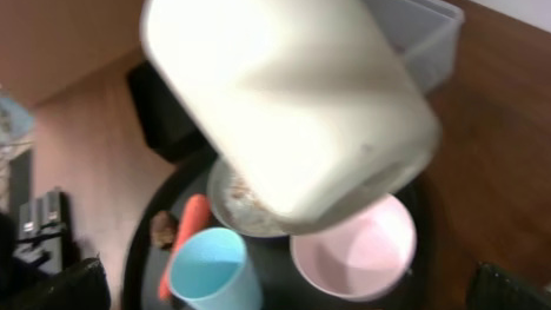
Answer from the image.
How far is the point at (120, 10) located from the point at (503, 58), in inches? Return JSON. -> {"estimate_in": 29.5}
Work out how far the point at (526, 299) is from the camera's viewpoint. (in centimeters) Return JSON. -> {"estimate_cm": 7.3}
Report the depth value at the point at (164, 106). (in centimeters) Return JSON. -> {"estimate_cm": 69.4}
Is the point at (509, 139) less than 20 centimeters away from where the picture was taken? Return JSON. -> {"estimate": false}
